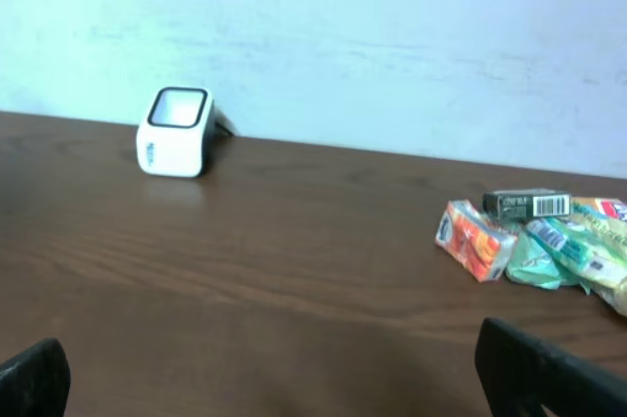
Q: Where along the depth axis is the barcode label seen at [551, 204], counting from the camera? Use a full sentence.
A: From the lens, the barcode label seen at [551, 204] is about 37.9 cm away.
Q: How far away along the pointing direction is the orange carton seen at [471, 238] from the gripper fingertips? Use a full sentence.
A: Depth-wise, along the approach, the orange carton lies in front of the fingers by 27.1 cm.
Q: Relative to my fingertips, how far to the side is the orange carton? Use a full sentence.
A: I need to move sideways to line up with the orange carton, and the move is 20.0 cm right.
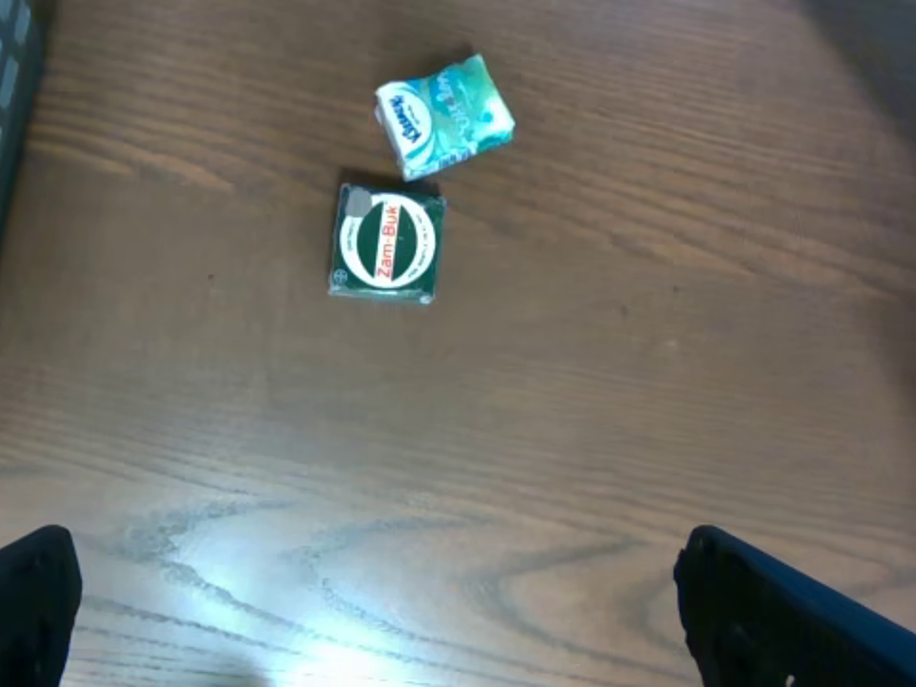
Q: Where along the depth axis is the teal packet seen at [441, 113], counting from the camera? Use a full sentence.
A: From the lens, the teal packet seen at [441, 113] is about 35.8 cm away.
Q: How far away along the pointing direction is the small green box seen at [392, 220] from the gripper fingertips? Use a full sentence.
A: Depth-wise, along the approach, the small green box seen at [392, 220] lies in front of the fingers by 28.7 cm.
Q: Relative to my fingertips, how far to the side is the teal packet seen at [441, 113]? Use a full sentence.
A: I need to move sideways to line up with the teal packet seen at [441, 113], and the move is 3.9 cm right.
